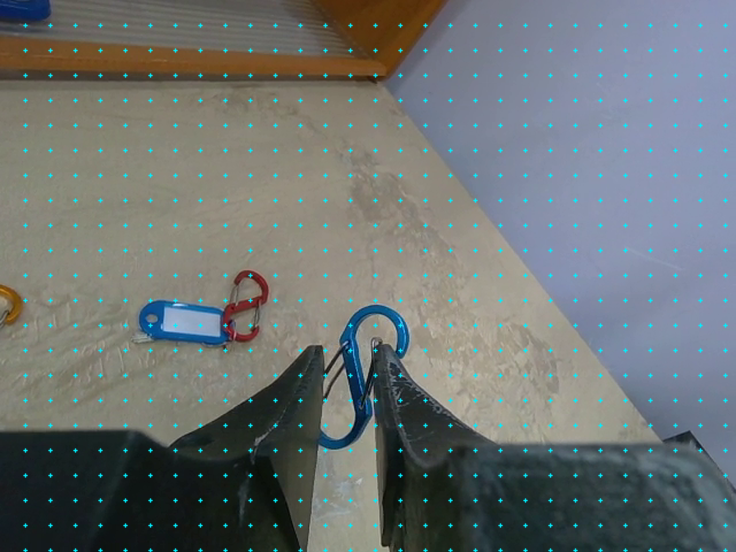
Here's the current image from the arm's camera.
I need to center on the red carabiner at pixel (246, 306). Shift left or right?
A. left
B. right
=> A
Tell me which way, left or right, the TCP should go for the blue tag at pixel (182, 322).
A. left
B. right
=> A
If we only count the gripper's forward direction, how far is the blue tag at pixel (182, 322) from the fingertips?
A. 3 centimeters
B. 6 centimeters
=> B
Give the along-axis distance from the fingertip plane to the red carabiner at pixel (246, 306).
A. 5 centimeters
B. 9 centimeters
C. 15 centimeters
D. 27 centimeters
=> B
